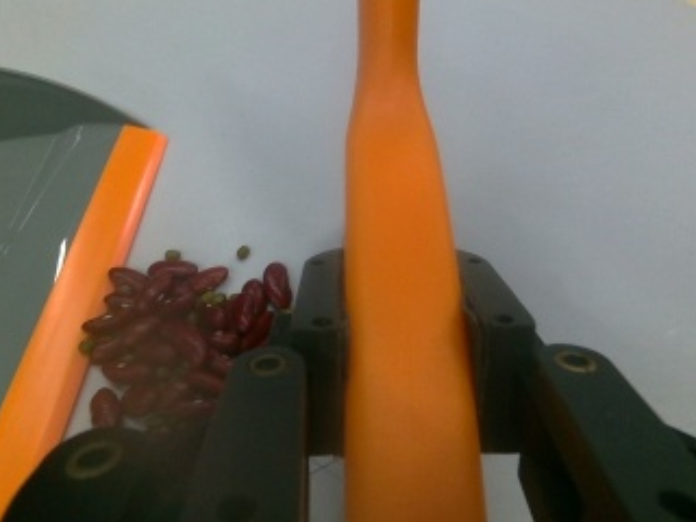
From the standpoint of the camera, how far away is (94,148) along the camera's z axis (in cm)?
18.6

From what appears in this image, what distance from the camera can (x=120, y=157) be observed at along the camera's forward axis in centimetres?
18.4

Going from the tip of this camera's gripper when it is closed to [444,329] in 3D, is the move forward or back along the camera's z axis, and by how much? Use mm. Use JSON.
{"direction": "back", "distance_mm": 27}

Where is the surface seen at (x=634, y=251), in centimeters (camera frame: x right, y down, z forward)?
(10.7, -0.4, 17.5)

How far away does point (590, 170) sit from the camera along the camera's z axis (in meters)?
0.193

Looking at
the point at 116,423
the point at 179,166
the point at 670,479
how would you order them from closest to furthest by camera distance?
1. the point at 670,479
2. the point at 116,423
3. the point at 179,166

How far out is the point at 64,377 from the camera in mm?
142

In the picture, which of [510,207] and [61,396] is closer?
[61,396]

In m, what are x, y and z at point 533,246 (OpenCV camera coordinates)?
(0.069, -0.005, 0.174)

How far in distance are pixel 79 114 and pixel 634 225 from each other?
0.227 metres

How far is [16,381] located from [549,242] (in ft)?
0.602

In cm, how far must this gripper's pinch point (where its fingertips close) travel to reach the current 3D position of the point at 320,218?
7.0

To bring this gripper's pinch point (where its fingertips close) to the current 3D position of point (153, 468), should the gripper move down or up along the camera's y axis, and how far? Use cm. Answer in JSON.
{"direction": "down", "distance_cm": 1.8}

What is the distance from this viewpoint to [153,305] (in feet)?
0.498

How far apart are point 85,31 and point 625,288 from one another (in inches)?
10.10

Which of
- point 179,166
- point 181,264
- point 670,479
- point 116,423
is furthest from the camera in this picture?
point 179,166

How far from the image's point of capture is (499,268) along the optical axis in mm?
169

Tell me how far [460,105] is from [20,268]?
182mm

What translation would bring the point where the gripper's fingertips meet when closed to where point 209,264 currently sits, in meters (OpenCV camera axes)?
(-0.057, -0.007, 0.052)

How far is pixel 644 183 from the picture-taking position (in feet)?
0.627

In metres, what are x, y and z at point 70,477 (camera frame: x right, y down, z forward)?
(-0.032, 0.025, 0.055)

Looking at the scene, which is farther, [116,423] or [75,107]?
[75,107]

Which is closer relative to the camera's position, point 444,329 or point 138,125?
point 444,329

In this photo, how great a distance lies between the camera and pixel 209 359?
14.4cm

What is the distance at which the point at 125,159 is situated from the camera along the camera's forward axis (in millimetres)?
183

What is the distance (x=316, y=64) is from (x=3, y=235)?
5.66 inches

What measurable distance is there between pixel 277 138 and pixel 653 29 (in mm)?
203
